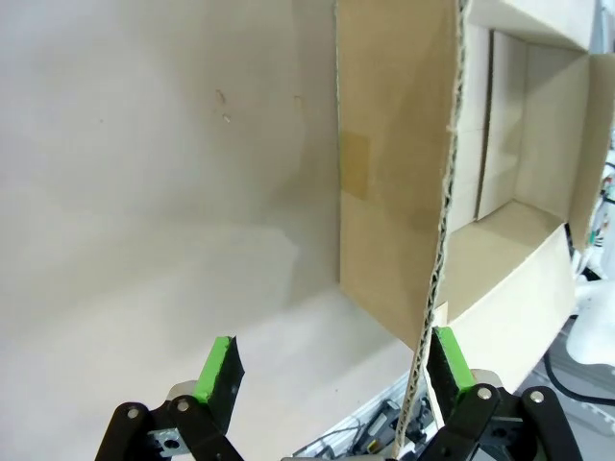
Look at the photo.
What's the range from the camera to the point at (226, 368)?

The point at (226, 368) is at a depth of 12.1 centimeters.

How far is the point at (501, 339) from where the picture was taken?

The point at (501, 339) appears at a camera distance of 30.4 centimeters.

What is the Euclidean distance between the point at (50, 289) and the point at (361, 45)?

In the real scene, the point at (50, 289) and the point at (361, 45) are separated by 24.3 centimeters, point to point.

